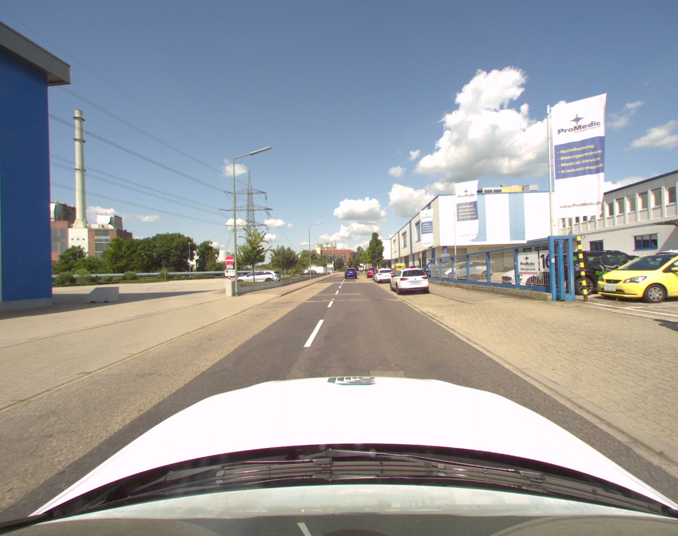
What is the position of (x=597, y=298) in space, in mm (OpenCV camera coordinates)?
(8929, 1023, 9819)

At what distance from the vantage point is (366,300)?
1352 centimetres

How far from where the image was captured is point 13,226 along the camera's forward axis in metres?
14.1

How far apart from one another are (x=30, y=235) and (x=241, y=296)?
10.3 m

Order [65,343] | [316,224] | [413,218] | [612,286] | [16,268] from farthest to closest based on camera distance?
[413,218] → [316,224] → [16,268] → [612,286] → [65,343]

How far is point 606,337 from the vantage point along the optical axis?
16.9 ft

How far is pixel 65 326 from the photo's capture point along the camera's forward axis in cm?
925

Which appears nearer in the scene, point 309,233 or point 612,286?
point 612,286

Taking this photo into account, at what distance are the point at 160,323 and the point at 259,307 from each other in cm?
389

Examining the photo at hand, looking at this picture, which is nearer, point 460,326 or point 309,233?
point 460,326

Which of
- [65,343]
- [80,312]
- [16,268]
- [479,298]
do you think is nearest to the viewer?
[65,343]

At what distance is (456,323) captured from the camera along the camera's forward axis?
313 inches

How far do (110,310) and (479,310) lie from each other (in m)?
14.9

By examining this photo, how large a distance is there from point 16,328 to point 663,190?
128 feet

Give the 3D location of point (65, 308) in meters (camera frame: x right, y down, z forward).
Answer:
(-12.86, 1.90, 14.11)

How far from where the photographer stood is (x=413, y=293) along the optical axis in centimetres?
1686

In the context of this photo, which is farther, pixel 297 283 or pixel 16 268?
pixel 297 283

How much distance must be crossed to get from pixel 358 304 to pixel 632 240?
28861 mm

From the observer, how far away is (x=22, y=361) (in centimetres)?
576

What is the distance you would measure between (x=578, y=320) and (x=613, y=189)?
98.5 ft

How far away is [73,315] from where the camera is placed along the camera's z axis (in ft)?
38.2

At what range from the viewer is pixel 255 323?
872 cm

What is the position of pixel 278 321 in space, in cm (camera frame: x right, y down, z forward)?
(-185, 161, 901)
